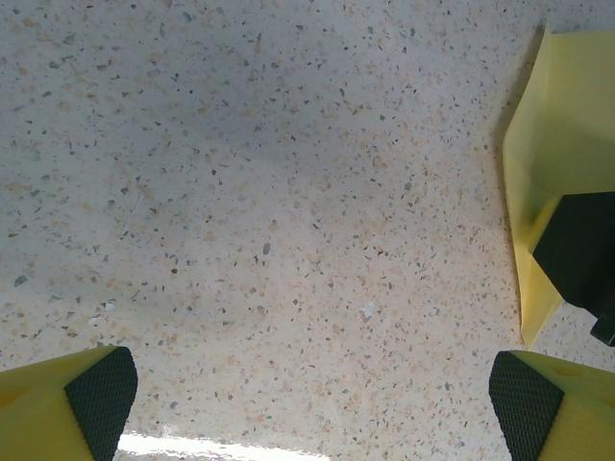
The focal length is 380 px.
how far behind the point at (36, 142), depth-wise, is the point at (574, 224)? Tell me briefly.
by 4.7cm
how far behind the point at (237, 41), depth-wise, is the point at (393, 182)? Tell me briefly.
by 3.3cm
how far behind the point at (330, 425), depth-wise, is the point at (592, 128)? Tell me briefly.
by 4.7cm
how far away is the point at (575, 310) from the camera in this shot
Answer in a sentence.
It's 25.9cm away.
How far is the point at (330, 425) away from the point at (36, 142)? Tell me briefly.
Looks like 18.0cm.
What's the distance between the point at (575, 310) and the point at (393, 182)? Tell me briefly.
About 17.4cm.
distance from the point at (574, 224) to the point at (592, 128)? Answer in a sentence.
The distance is about 9.1cm.
